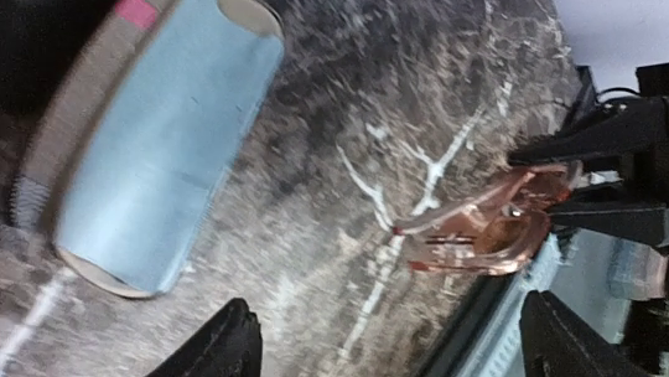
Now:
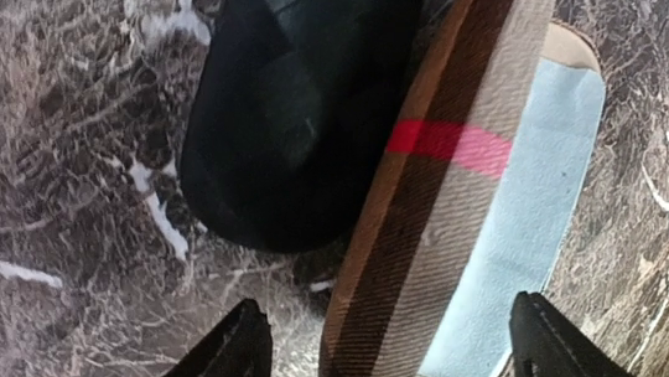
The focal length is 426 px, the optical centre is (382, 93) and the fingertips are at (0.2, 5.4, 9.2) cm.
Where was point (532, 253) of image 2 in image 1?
[201, 164]
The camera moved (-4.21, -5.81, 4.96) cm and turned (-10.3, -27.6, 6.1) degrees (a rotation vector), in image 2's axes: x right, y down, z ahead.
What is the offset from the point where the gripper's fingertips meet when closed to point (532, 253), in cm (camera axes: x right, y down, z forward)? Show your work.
Match in image 1: (201, 164)
Lens distortion: large, but it mostly cancels out here
With the camera's turn undone = (201, 164) rotated by (10.3, 27.6, -6.1) degrees = (421, 90)
Shift in y = 90 - 253 = -163 px
Pixels from centre = 90 - 93 = -3 px
Depth = (focal length * move down - pixels from centre * move ahead) / shift = (426 * (-5.81) - (-3) * 4.96) / (-163) = (-2475.06 - (-14.88)) / (-163) = -2460.18 / (-163) = 15.1 cm
Right of the camera: about 5.9 cm
Down from the camera: about 6.3 cm
Offset = (right, down, depth) - fingertips = (5.9, 6.3, 15.1) - (0.2, 5.4, 9.2) = (5.7, 0.9, 5.9) cm
If I closed now, would that point be between the fingertips? no
